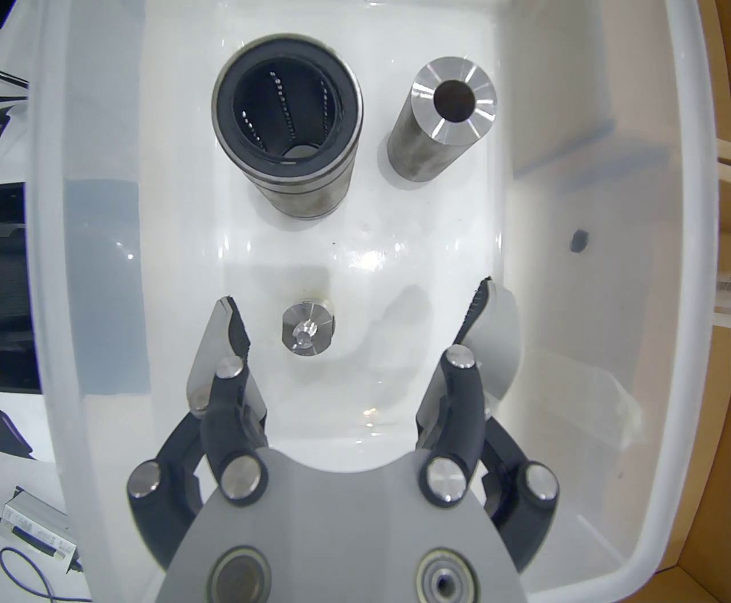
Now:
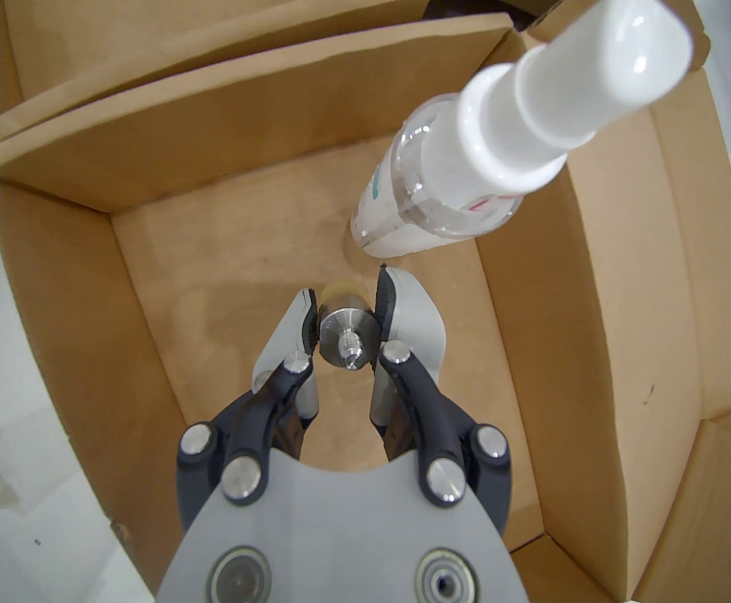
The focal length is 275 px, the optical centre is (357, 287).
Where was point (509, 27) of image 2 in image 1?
out of view
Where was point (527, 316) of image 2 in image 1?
out of view
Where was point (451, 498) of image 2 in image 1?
on the gripper
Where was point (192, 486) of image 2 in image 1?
on the gripper
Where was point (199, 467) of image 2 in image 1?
on the gripper
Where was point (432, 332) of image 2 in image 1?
moved
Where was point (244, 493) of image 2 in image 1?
on the gripper
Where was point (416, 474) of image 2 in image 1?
on the gripper
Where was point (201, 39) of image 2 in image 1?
out of view
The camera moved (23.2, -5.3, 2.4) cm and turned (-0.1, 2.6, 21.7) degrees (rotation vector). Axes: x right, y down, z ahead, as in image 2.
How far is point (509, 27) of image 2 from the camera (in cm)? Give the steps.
Match in image 1: out of view, so can't triangulate
Depth by eye ≈ 10.3 cm
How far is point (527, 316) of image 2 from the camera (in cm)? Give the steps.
Match in image 1: out of view, so can't triangulate
Depth by eye ≈ 15.6 cm
